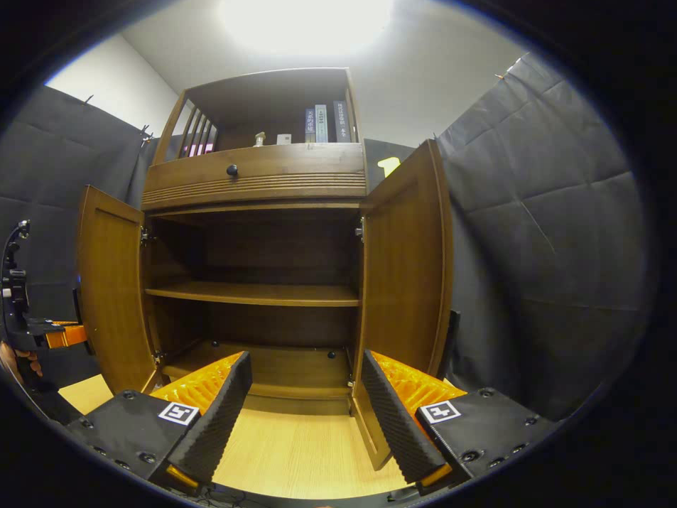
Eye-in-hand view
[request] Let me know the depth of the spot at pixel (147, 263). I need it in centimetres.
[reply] 43.6 centimetres from the camera.
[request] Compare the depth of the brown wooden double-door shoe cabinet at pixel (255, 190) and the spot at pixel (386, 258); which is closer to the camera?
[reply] The spot at pixel (386, 258), it seems.
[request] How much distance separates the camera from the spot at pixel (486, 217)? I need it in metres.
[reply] The spot at pixel (486, 217) sits about 0.838 metres away.
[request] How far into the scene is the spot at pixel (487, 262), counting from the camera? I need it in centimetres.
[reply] 84.5 centimetres.
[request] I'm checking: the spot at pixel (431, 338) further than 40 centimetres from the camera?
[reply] No
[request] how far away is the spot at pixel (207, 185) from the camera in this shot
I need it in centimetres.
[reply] About 43.4 centimetres.
